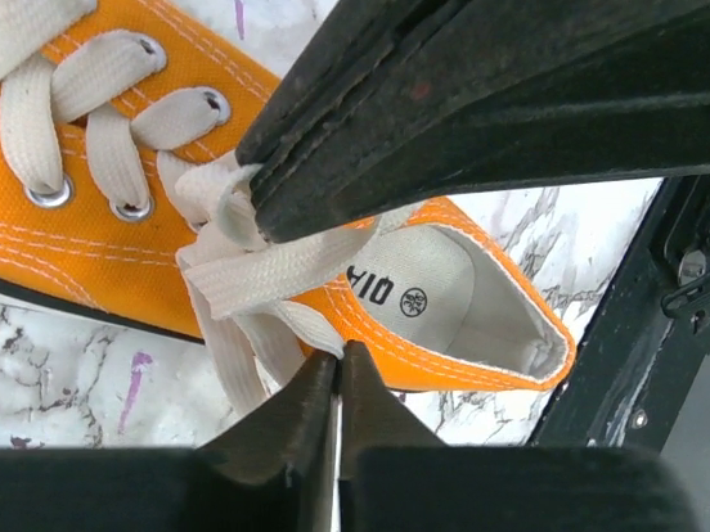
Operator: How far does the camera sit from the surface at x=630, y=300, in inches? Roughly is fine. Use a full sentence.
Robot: The surface at x=630, y=300 has a depth from the camera of 12in.
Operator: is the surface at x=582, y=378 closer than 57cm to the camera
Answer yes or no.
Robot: yes
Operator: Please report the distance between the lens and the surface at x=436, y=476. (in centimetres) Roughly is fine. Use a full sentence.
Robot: The surface at x=436, y=476 appears at a camera distance of 3cm.
